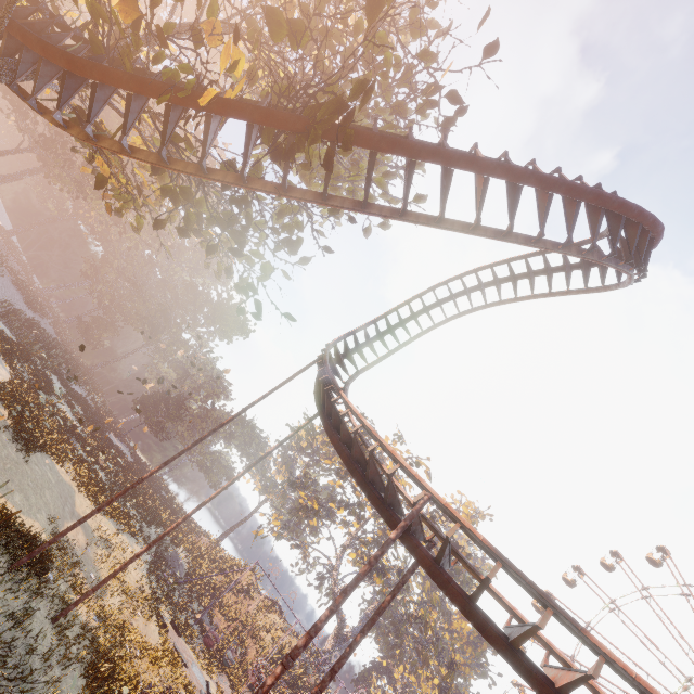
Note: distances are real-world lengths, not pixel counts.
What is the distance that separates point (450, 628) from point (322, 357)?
7502 centimetres

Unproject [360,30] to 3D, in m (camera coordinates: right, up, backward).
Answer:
(0.31, 7.25, -7.96)

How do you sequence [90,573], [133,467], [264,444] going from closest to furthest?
1. [90,573]
2. [133,467]
3. [264,444]

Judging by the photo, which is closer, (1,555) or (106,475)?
(1,555)

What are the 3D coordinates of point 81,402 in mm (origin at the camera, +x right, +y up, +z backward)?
(-26623, -5608, -34844)

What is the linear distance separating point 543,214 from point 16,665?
669 inches

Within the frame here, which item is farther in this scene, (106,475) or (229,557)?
(229,557)

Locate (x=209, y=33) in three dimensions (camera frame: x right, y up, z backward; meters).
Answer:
(-2.66, 6.09, -6.73)

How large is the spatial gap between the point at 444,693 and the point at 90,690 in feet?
167

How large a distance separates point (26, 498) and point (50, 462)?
5076mm

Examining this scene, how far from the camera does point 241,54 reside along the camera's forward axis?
21.6 feet

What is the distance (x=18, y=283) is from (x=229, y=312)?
92.1 ft

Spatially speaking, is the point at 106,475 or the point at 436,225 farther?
the point at 106,475

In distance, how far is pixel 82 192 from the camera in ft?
135

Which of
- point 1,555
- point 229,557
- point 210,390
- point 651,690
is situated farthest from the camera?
point 210,390

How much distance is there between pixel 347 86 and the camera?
1284 centimetres

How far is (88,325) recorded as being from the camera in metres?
56.2

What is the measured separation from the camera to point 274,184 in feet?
26.1

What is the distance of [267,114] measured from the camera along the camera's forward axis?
7.21m

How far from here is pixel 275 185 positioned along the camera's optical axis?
313 inches

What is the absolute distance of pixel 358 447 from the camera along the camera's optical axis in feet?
33.8

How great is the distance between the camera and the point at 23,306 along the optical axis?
43.1 meters

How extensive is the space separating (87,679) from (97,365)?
55.8 m
